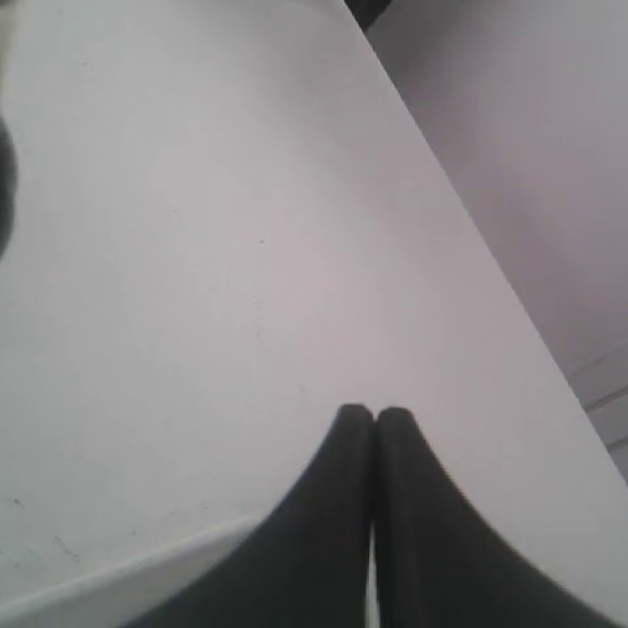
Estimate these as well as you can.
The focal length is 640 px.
### Horizontal alignment with the pale raised strip at <105, 576> requires moving which way, left or right? Use a full sentence.
Relative to the gripper, the pale raised strip at <105, 576> is on the left.

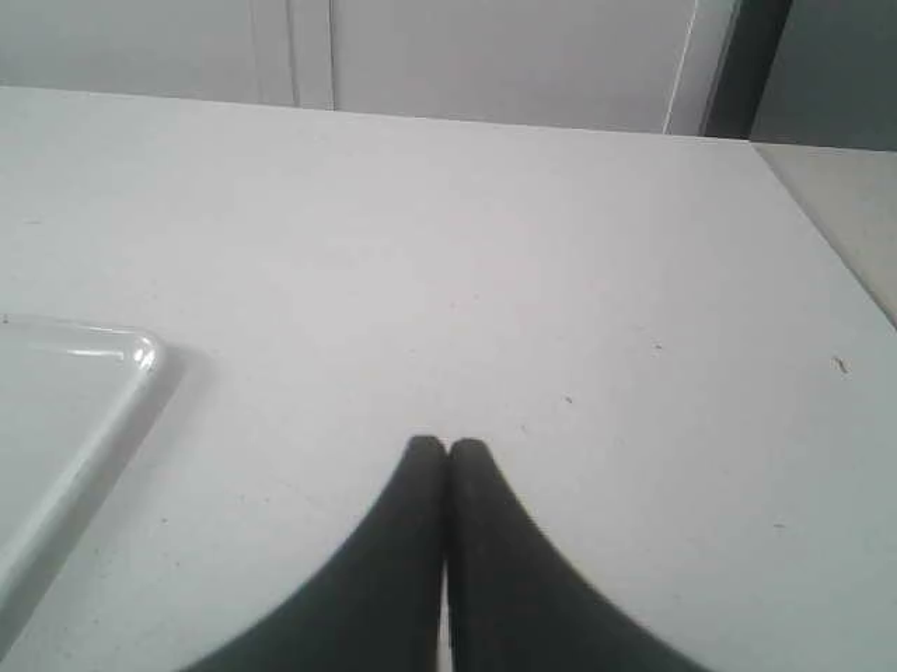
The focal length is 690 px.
### Horizontal alignment with the tray at <84, 385> requires moving which way, left or right? Use a full sentence.
Relative to the gripper, the tray at <84, 385> is on the left.

